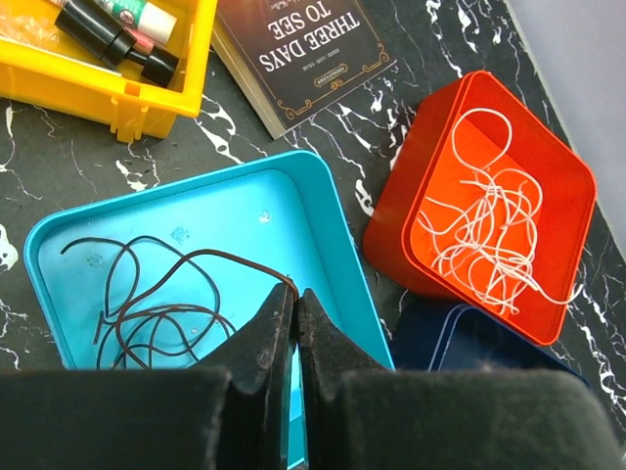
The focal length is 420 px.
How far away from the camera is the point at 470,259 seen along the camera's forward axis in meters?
0.405

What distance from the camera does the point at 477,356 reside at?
39.7 centimetres

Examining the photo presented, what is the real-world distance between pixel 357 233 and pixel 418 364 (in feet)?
0.373

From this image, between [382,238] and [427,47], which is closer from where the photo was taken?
[382,238]

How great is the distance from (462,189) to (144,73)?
0.296 meters

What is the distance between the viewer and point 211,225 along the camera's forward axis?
298mm

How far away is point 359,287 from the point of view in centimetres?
29.3

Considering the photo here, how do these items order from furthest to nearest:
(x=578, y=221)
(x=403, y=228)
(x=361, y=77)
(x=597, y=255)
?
(x=597, y=255) → (x=578, y=221) → (x=361, y=77) → (x=403, y=228)

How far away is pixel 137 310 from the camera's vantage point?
0.270 m

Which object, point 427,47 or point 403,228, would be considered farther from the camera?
point 427,47

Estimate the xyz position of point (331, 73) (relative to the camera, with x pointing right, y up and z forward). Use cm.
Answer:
(1.5, 13.2, 34.8)

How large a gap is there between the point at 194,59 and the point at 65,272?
0.149m

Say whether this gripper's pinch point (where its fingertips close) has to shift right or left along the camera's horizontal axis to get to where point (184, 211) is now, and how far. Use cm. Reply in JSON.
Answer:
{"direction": "left", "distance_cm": 8.2}

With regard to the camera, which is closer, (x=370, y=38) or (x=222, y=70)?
(x=222, y=70)

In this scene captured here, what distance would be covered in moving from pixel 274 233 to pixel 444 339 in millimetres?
149

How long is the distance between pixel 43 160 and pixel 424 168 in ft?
0.869

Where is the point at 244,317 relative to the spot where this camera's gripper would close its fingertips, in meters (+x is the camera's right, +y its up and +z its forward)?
(-0.043, -0.040, 0.154)

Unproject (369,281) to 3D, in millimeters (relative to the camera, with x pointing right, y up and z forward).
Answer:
(47, -39, 357)

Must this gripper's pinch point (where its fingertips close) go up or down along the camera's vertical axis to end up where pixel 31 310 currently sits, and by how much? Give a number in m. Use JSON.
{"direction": "down", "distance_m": 0.026}

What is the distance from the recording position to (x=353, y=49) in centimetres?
36.2

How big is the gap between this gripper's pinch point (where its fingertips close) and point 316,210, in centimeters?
16.7

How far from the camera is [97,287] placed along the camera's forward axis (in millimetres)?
261

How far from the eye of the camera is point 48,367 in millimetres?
248

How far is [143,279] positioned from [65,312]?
0.049 m

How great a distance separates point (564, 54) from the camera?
1.641 ft

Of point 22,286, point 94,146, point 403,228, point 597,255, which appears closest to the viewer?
point 22,286

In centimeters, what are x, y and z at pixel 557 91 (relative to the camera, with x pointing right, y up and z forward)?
(30.0, 17.6, 52.6)
